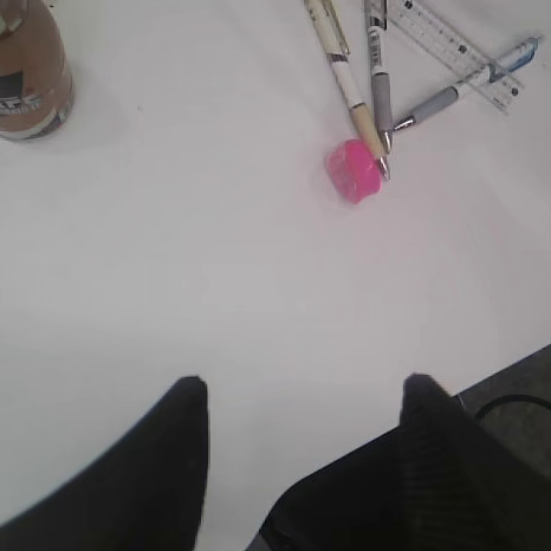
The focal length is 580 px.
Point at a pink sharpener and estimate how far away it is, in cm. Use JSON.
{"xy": [350, 164], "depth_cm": 36.3}
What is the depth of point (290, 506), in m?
0.368
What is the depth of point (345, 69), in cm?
39.6
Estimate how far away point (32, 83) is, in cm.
28.3
